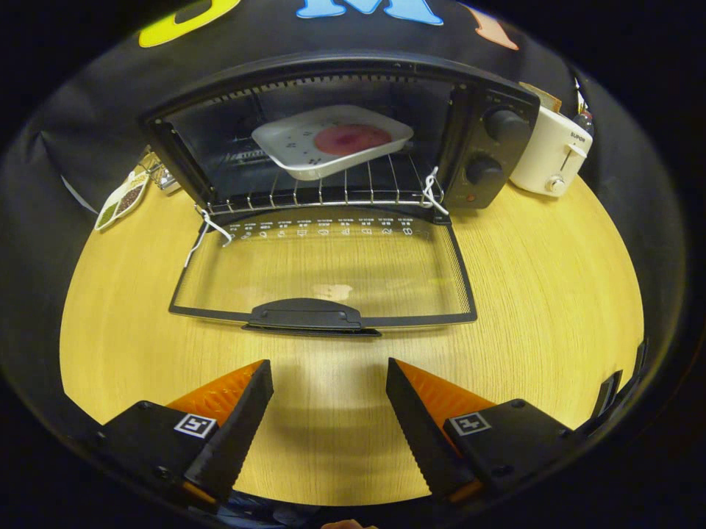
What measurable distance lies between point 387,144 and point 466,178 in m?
0.088

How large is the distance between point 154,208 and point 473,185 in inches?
18.52

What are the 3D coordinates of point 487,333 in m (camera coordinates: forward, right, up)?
(0.169, 0.116, -0.066)

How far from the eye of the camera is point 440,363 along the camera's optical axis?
6.21 inches

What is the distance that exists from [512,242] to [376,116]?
0.780 feet

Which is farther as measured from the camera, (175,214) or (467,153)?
(175,214)

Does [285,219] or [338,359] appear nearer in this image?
[338,359]

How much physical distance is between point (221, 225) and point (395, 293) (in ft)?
0.651

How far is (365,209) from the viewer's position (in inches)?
9.37

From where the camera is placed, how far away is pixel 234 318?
15.7 cm

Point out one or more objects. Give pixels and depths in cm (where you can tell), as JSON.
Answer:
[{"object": "toaster oven", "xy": [326, 139]}, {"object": "door handle", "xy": [307, 316], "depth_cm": 15.8}, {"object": "white toaster", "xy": [551, 150]}, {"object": "wooden counter", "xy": [540, 294]}, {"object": "wire rack", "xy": [341, 192]}]

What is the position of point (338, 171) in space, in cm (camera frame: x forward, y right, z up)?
(20.3, -1.2, 9.9)

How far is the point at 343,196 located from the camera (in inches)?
8.28

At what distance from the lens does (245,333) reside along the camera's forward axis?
0.172 meters

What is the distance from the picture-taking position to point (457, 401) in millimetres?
89

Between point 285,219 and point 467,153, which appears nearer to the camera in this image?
point 467,153

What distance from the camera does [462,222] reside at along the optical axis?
0.244 m

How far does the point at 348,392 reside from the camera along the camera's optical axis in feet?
0.484
